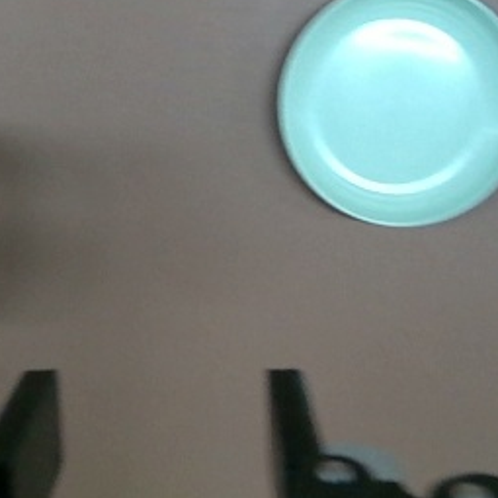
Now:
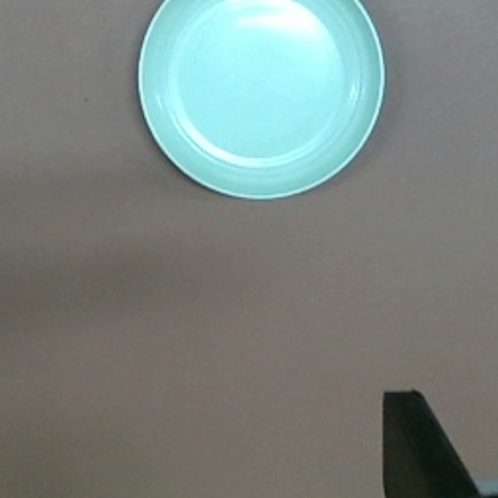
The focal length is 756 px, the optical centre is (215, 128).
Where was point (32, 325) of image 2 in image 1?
[127, 316]
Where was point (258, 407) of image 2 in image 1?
[339, 428]
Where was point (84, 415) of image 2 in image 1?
[165, 413]
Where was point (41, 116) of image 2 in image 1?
[172, 109]
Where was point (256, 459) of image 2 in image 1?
hidden
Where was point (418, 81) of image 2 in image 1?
out of view
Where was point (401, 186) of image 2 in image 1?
out of view
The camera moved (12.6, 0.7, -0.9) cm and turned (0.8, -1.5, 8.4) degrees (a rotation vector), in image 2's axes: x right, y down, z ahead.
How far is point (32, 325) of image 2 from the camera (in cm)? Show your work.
In image 1: (127, 316)
Lens distortion: small
Without the rotation = (127, 316) rotated by (-0.8, 1.5, -8.4) degrees = (176, 336)
Disparity in x = 176 - 32 = 144 px
Pixels from centre = 176 - 215 = -39 px
Depth = (focal length * move right - pixels from centre * move ahead) / disparity = (756 * 12.6 - (-39) * (-0.9)) / 144 = (9525.6 - 35.1) / 144 = 9490.5 / 144 = 65.9 cm
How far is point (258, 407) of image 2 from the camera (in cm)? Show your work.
In image 1: (339, 428)
Lens distortion: small
Without the rotation = (339, 428) rotated by (-0.8, 1.5, -8.4) degrees = (404, 419)
Disparity in x = 404 - 258 = 146 px
Pixels from centre = 404 - 215 = 189 px
Depth = (focal length * move right - pixels from centre * move ahead) / disparity = (756 * 12.6 - 189 * (-0.9)) / 146 = (9525.6 - (-170.1)) / 146 = 9695.7 / 146 = 66.4 cm
